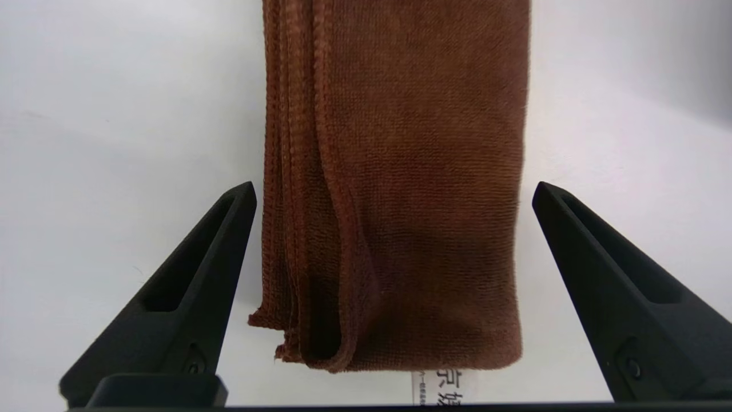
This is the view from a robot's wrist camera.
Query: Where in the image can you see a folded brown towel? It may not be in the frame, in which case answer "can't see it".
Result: x=401, y=188
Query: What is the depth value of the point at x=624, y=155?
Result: approx. 17.8 centimeters
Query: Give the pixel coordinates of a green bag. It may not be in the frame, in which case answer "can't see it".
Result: can't see it
